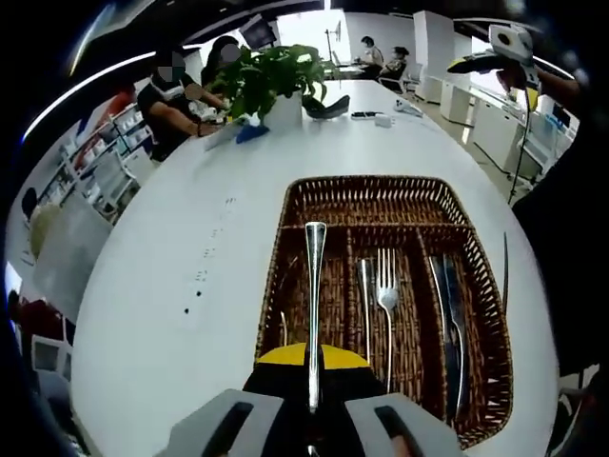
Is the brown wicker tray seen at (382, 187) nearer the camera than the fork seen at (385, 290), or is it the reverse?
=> The fork
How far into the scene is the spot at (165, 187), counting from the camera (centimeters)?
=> 45.9 cm
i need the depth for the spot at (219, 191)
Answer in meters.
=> 0.375 m
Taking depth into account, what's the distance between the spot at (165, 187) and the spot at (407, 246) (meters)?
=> 0.635 m
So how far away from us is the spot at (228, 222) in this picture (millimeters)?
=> 317 mm
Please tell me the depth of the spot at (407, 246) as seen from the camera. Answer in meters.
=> 0.241 m
